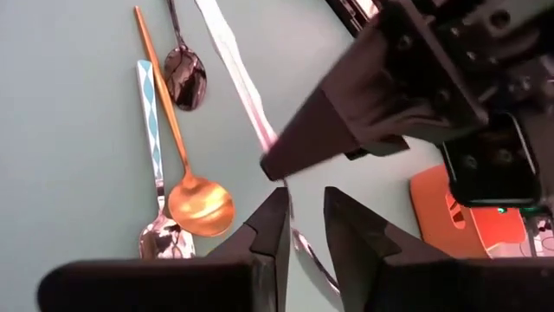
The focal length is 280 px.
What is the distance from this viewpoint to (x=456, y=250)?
1.252 ft

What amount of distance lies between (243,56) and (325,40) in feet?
0.561

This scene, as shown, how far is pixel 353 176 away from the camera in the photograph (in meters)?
0.363

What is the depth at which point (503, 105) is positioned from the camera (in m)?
0.121

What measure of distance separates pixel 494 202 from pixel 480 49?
8.6 cm

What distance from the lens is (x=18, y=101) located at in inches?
7.04

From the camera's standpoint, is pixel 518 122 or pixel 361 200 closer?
pixel 518 122

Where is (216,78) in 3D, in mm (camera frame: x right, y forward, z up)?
(-60, 278, 77)

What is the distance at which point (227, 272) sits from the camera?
35mm

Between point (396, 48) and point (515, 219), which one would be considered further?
point (515, 219)

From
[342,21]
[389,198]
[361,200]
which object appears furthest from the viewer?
[342,21]

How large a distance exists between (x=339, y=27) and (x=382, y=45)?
39.3 centimetres

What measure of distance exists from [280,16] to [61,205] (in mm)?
324

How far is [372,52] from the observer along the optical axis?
0.374 feet

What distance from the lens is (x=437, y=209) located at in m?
0.392

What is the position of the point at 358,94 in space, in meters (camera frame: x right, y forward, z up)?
(0.033, 0.116, 0.026)

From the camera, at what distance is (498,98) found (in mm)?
115

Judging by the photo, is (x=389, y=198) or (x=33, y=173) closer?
(x=33, y=173)

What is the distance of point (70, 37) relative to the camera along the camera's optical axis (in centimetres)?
20.8

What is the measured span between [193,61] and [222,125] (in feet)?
0.212

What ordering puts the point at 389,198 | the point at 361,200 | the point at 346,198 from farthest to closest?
the point at 389,198
the point at 361,200
the point at 346,198

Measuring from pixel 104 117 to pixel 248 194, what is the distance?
13.1cm

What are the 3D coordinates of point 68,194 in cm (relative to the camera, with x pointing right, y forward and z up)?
(-13.5, 18.0, -2.4)
